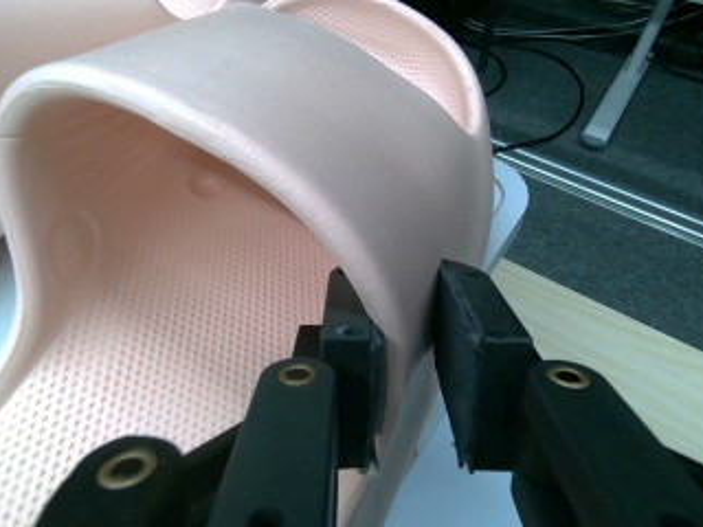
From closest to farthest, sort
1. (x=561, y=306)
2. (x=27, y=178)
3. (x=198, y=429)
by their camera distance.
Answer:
(x=27, y=178) < (x=198, y=429) < (x=561, y=306)

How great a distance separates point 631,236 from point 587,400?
1285 mm

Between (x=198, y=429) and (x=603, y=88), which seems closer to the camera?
(x=198, y=429)

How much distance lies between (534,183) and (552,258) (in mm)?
242

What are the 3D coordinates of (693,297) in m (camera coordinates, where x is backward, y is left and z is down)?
(-1.062, -0.774, 0.077)

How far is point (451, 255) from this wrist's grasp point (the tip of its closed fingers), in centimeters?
1.8

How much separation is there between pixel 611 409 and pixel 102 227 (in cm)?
16.1

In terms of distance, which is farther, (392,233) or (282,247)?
(282,247)

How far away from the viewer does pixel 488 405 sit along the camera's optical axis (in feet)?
0.24

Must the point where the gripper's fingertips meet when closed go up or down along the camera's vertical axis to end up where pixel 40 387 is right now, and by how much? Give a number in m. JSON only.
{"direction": "down", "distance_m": 0.030}

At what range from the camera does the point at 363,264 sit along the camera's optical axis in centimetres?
8.3

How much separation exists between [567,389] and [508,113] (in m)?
1.52

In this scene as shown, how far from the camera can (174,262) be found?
177 millimetres

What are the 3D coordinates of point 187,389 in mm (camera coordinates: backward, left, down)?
(-160, 55, 42)

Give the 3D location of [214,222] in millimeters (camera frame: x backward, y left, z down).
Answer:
(-186, 53, -16)

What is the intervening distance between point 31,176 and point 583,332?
0.36 metres

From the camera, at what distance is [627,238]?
3.808ft

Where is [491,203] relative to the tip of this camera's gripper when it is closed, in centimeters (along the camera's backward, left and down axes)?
(-5.4, -3.8, -3.0)

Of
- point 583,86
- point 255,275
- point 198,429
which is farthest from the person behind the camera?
point 583,86

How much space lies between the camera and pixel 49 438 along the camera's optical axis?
0.459 ft

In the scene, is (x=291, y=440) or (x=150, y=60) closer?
(x=291, y=440)

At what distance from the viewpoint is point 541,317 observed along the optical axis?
0.37 meters

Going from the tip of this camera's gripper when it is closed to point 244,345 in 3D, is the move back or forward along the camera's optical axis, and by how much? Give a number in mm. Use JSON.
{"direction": "forward", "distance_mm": 57}

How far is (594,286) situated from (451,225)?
44.10 inches

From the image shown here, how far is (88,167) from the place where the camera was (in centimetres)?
14.4

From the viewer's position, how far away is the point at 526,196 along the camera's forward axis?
0.633ft

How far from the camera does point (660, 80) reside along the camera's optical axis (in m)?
1.46
